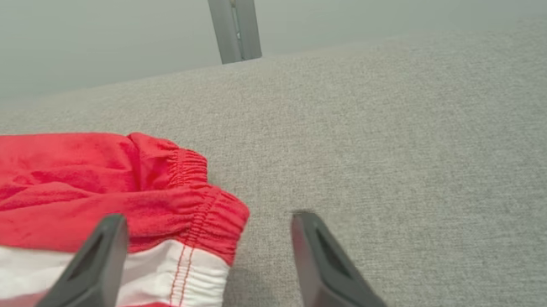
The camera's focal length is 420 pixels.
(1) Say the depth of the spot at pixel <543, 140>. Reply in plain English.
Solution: I'd say 27 centimeters.
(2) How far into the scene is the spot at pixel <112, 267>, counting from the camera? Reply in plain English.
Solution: Roughly 9 centimeters.
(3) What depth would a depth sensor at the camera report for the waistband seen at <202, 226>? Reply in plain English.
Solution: That's 15 centimeters.
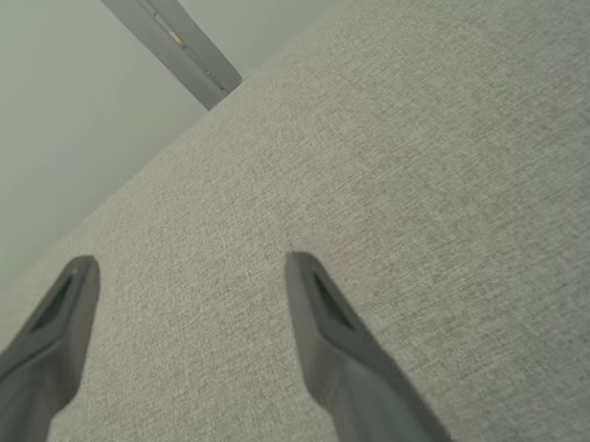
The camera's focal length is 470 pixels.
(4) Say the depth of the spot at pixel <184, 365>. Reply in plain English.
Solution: I'd say 24 centimeters.
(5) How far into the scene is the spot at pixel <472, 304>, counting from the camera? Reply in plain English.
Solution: Roughly 18 centimeters.
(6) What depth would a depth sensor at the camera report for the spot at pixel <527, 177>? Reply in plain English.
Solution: That's 20 centimeters.
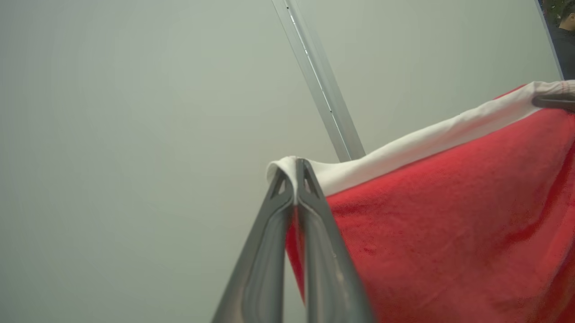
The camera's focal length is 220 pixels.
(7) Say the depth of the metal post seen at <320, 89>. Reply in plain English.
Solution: I'd say 54 centimeters.
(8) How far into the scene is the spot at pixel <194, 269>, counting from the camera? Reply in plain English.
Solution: Roughly 45 centimeters.
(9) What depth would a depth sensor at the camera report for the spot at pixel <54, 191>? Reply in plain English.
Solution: That's 39 centimeters.
